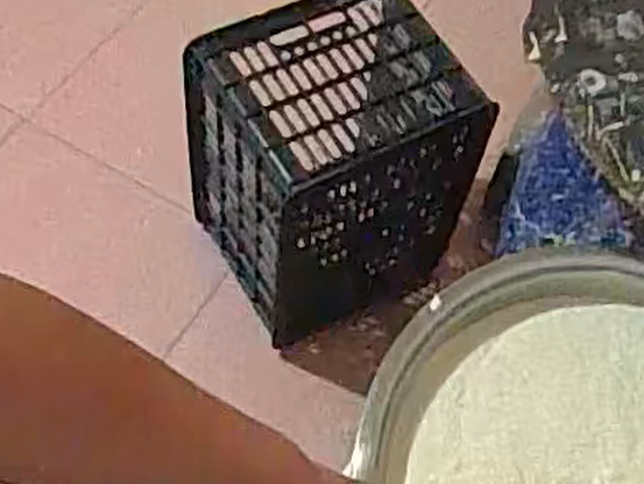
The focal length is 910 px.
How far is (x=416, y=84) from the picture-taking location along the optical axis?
48.05 inches

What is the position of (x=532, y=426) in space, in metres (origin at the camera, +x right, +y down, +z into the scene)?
(0.174, 0.148, 0.769)

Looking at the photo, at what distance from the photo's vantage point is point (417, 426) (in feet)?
2.475

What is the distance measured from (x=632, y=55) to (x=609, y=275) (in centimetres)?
20.3

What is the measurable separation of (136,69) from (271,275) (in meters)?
0.655

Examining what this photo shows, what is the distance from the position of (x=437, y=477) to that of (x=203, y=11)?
1.491 m

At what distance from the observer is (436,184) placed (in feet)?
4.346

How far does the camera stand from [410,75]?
1.224 meters

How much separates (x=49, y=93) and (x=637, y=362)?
1347 millimetres

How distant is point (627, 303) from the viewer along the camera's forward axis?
82.6 centimetres

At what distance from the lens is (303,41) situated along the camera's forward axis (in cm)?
122.6

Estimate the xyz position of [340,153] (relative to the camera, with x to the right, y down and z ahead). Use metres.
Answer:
(0.024, -0.118, 1.171)

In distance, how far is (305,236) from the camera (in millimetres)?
1338

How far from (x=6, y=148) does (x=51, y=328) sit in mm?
1436

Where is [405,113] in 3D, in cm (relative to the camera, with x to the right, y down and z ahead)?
(11.2, -17.5, 120.7)

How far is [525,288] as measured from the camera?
817 mm

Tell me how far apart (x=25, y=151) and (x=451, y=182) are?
0.874 metres

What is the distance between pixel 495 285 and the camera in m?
0.801
